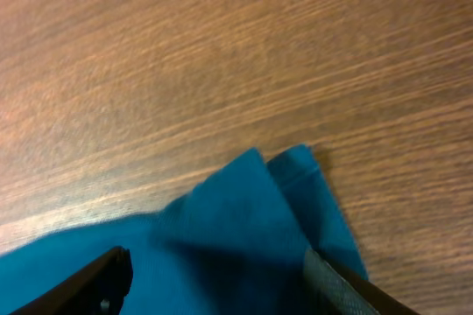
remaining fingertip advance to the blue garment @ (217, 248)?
Looks like 17mm.
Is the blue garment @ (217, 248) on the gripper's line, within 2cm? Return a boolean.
True
